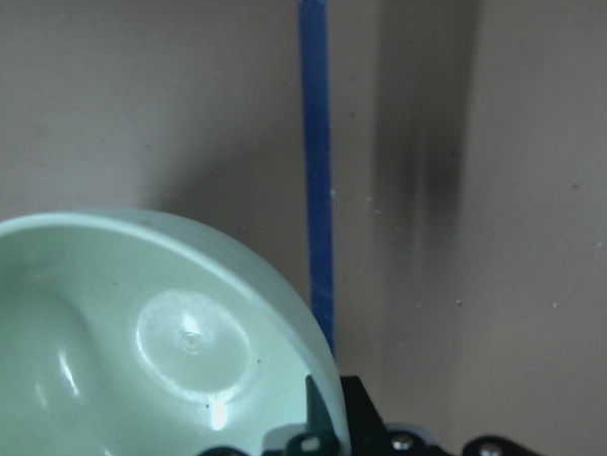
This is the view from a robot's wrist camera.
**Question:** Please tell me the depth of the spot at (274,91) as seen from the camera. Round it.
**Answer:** About 18 cm.

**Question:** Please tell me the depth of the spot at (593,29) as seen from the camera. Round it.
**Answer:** About 16 cm.

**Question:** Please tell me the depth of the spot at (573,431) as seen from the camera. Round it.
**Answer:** About 21 cm.

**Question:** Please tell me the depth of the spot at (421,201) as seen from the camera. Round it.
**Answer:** About 18 cm.

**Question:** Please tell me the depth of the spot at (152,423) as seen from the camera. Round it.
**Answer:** About 19 cm.

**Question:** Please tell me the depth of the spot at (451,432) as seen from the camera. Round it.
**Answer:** About 22 cm.

